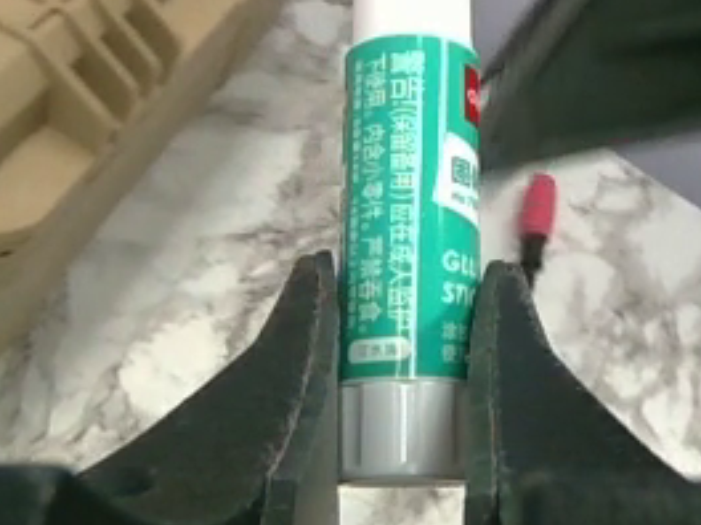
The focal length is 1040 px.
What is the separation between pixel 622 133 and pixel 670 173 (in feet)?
2.146

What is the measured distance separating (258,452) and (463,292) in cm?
5.5

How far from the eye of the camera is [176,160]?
2.092 ft

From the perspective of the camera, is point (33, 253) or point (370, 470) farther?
point (33, 253)

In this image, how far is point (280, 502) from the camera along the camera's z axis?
0.247 ft

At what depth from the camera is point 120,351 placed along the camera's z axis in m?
0.544

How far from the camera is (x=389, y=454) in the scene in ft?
0.418

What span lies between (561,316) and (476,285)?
1.791ft

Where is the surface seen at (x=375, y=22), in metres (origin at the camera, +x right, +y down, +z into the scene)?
(0.004, -0.033, 0.143)

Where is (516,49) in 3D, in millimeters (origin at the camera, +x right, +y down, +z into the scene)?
(37, -48, 227)

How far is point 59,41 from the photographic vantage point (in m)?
0.353

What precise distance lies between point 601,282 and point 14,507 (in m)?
0.684

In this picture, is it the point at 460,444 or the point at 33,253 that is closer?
the point at 460,444

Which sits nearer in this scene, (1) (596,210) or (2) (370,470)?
(2) (370,470)

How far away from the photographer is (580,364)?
646 mm

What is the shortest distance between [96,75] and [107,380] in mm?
209

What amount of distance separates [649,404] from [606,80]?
0.465 meters

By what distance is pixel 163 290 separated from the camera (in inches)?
22.69

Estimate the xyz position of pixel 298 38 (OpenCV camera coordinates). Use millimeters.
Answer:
(-37, -163, 753)

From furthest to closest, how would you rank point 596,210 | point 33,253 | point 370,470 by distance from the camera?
point 596,210, point 33,253, point 370,470

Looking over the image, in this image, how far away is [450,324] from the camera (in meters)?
0.132

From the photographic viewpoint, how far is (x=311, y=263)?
0.143 m

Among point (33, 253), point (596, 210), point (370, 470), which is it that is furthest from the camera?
point (596, 210)
